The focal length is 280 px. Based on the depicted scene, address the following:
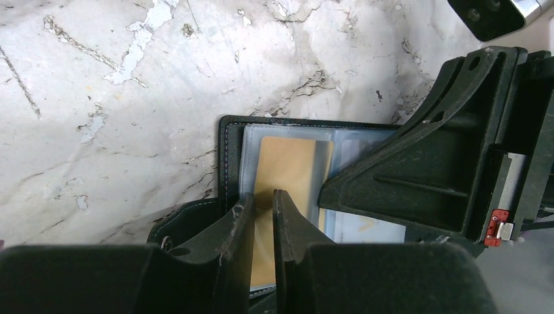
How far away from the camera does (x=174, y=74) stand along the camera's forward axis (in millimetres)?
126

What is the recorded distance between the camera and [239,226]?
0.094 meters

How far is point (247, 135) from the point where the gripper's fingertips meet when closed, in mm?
33

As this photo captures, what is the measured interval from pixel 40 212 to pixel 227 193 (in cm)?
7.5

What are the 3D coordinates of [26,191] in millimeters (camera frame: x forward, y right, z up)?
(103, -93, -12)

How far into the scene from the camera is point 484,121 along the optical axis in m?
0.143

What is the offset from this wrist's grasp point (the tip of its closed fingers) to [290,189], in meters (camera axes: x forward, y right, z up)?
(0.014, 0.013, 0.002)

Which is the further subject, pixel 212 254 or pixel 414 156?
pixel 414 156

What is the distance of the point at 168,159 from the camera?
0.425 feet

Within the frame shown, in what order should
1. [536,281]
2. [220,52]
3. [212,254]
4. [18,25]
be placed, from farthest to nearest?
[536,281], [220,52], [18,25], [212,254]

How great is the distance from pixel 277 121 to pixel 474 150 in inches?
4.14

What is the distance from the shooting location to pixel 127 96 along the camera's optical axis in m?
0.116

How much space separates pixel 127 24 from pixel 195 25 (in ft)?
0.091

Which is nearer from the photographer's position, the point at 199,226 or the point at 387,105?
the point at 199,226

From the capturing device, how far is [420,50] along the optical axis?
8.81 inches

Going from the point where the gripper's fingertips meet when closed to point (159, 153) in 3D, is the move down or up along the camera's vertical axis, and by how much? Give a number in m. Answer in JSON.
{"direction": "up", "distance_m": 0.022}

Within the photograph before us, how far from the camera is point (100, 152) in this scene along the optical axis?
0.114 meters

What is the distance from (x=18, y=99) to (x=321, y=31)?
14.6cm

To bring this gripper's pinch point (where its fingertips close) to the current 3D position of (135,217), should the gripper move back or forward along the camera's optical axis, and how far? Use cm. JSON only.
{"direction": "back", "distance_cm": 2.4}

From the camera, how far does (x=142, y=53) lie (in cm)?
11.7

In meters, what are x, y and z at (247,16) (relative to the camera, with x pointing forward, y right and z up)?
(0.140, -0.016, 0.072)

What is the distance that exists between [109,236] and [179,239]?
0.097 feet

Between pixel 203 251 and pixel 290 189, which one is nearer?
pixel 203 251

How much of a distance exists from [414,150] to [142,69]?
0.142 m

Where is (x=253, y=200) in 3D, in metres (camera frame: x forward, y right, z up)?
(0.127, -0.012, -0.018)

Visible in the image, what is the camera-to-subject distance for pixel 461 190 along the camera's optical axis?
5.93 inches

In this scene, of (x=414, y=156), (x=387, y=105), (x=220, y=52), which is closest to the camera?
(x=220, y=52)
